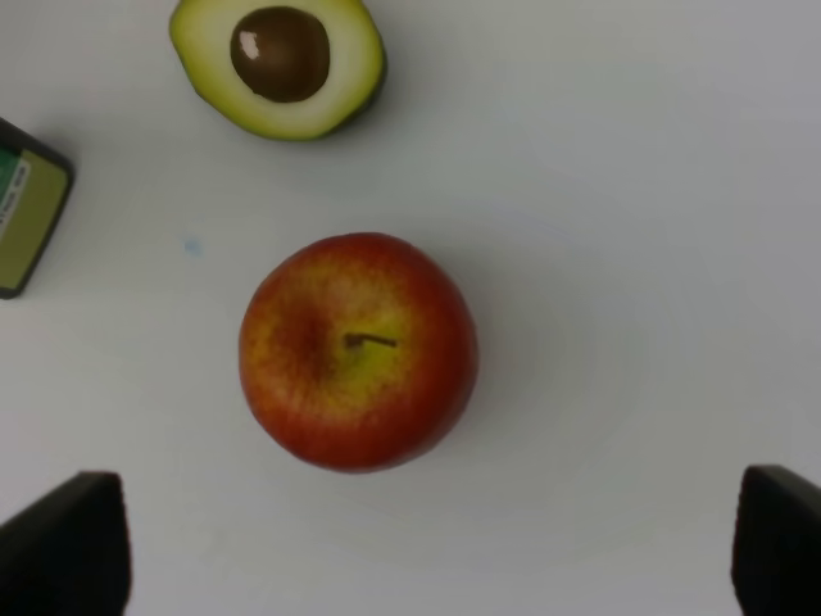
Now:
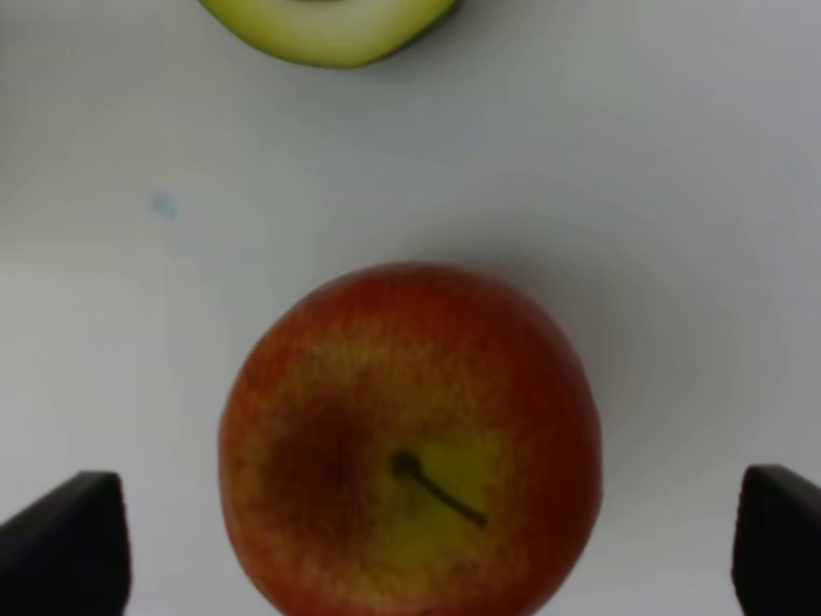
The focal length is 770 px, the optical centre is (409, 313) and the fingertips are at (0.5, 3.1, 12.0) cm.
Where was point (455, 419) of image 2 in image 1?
[379, 305]
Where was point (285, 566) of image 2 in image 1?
[282, 397]
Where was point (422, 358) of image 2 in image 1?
[356, 270]
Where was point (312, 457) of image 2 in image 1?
[296, 333]
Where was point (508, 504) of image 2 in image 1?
[412, 348]
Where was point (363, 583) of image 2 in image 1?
[329, 402]
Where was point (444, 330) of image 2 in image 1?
[368, 255]
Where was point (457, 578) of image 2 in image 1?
[384, 392]
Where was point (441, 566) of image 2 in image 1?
[374, 386]
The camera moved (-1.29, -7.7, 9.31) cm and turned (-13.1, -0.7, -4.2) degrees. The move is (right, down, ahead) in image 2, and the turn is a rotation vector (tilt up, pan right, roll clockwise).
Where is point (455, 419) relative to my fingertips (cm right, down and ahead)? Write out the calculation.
Same point in image 1: (379, 305)
Lens distortion: small
With the camera's turn undone = (379, 305) rotated by (13.1, 0.7, 4.2) degrees = (395, 124)
Disparity in y = 124 - 419 = -295 px
Pixels from centre = 124 - 313 = -189 px
Depth = (focal length * move down - pixels from centre * move ahead) / disparity = (770 * (-7.7) - (-189) * 9.31) / (-295) = (-5929 - (-1759.59)) / (-295) = -4169.41 / (-295) = 14.1 cm
Right of the camera = (x - centre x) * depth / focal length = (455 - 409) * 14.1 / 770 = 0.8 cm
Down from the camera = (y - centre y) * depth / focal length = (419 - 313) * 14.1 / 770 = 1.9 cm
Offset = (right, down, depth) - fingertips = (0.8, 1.9, 14.1) - (0.5, 3.1, 12.0) = (0.3, -1.2, 2.1) cm
If I closed now, would that point be between the fingertips? no
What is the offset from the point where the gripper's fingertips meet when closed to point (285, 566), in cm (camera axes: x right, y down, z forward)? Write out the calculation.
Same point in image 1: (282, 397)
Lens distortion: small
With the camera's turn undone = (282, 397) rotated by (13.1, 0.7, 4.2) degrees = (292, 211)
Disparity in y = 211 - 566 = -355 px
Pixels from centre = 211 - 313 = -102 px
Depth = (focal length * move down - pixels from centre * move ahead) / disparity = (770 * (-7.7) - (-102) * 9.31) / (-355) = (-5929 - (-949.62)) / (-355) = -4979.38 / (-355) = 14.0 cm
Right of the camera = (x - centre x) * depth / focal length = (285 - 409) * 14.0 / 770 = -2.3 cm
Down from the camera = (y - centre y) * depth / focal length = (566 - 313) * 14.0 / 770 = 4.6 cm
Offset = (right, down, depth) - fingertips = (-2.3, 4.6, 14.0) - (0.5, 3.1, 12.0) = (-2.8, 1.5, 2.0) cm
If I closed now, would that point be between the fingertips? no
